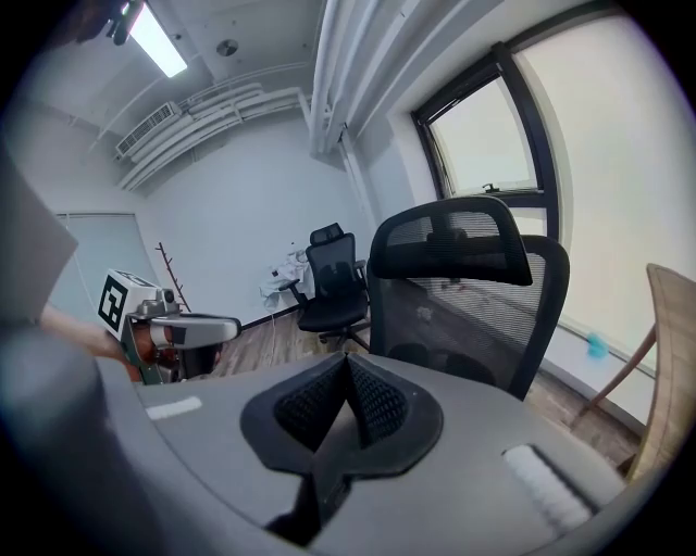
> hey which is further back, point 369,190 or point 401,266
In this photo, of point 369,190 and point 401,266, the more distant one is point 369,190.
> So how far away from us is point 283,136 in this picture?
The camera sees point 283,136 at a depth of 1.72 metres.
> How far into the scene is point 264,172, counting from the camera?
The photo places point 264,172 at a depth of 1.79 metres.
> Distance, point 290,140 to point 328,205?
The distance of point 290,140 from point 328,205 is about 1.04 metres.
